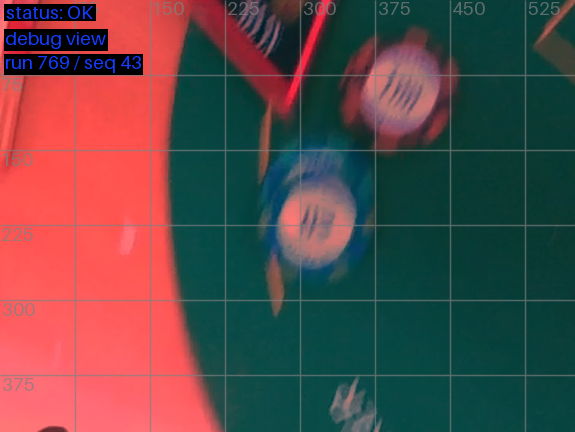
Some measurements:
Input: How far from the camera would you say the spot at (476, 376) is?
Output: 8.8 inches.
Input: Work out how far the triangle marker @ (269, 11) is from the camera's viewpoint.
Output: 8.9 inches.
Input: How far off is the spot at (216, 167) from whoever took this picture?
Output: 9.1 inches.
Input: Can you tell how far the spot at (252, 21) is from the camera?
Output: 8.9 inches.
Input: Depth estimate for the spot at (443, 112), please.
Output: 8.8 inches.
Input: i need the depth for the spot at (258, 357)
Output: 8.8 inches.
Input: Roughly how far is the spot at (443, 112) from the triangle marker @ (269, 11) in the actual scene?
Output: 2.9 inches.
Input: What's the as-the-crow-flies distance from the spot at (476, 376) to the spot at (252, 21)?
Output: 6.0 inches.
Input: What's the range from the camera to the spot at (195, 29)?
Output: 9.3 inches.
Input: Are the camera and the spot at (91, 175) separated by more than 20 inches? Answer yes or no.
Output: No.
